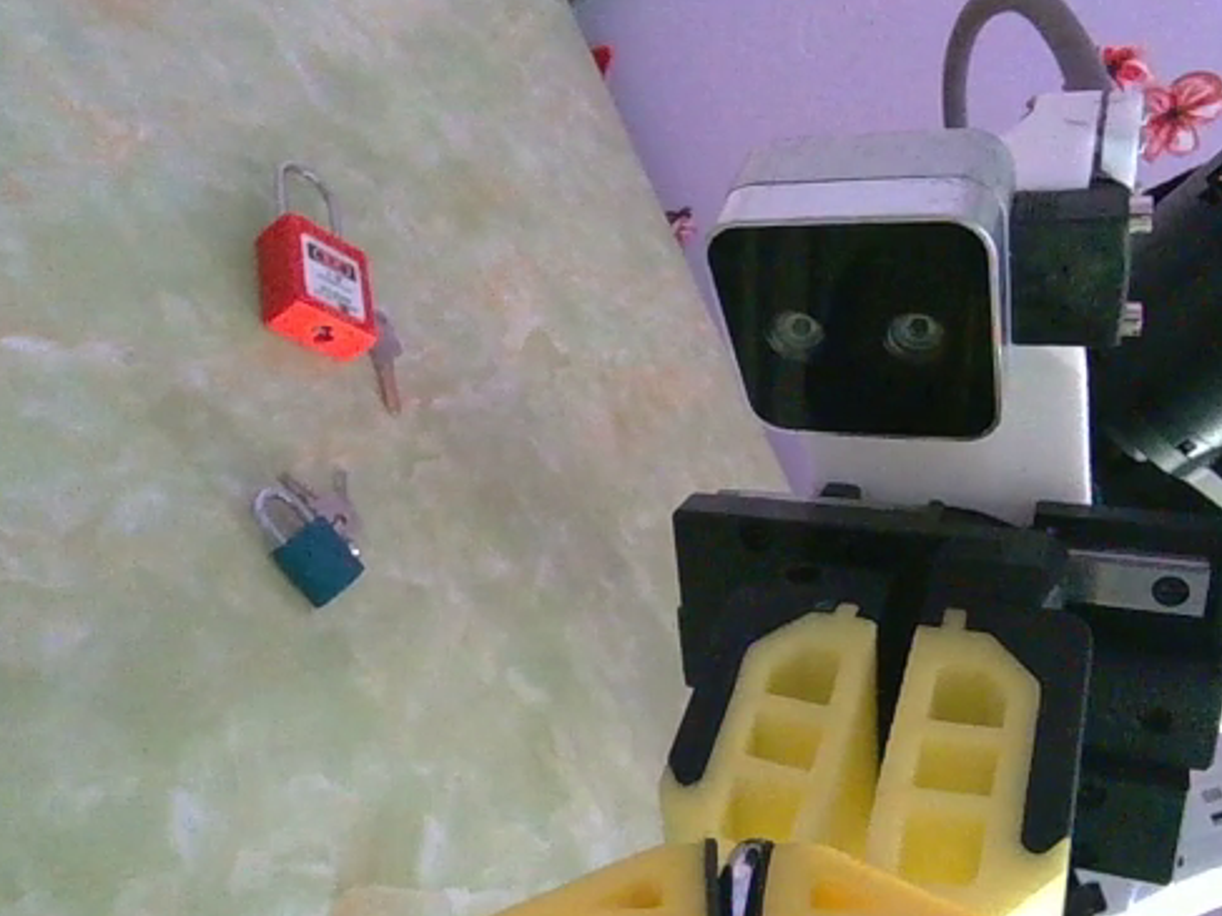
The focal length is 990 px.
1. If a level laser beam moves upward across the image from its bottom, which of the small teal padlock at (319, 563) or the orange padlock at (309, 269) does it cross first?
The small teal padlock.
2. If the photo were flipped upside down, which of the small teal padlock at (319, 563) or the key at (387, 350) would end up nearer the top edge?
The small teal padlock.
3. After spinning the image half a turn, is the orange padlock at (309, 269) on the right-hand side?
Yes.
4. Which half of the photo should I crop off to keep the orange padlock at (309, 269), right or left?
Right.
